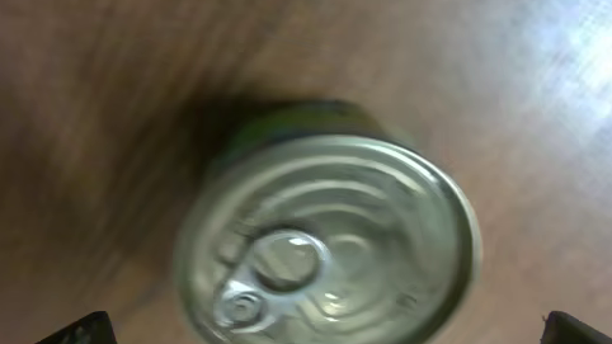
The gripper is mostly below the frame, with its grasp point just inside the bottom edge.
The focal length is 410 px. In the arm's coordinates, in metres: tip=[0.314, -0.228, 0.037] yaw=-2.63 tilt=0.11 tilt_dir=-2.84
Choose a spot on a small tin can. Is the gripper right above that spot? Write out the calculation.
Small tin can: pixel (328, 251)
Where the gripper would land: (325, 289)
Error right in the picture ≈ 0.001 m
Error up in the picture ≈ 0.011 m
Picture right, in the arm's axes = (cos(yaw), sin(yaw)) = (cos(-2.63), sin(-2.63)) = (-0.872, -0.490)
Picture up, in the arm's axes = (-sin(yaw), cos(yaw)) = (0.490, -0.872)
Move = error right × picture right + error up × picture up = 0.001 × (-0.872, -0.490) + 0.011 × (0.490, -0.872) = (0.005, -0.010) m
Goal = tip + move = (0.314, -0.228) + (0.005, -0.010) = (0.319, -0.238) m
Length of the move = √(0.005² + (-0.010)²) = 0.011 m
Lined up (within 0.02 m)? 0.011 < 0.02, so yes
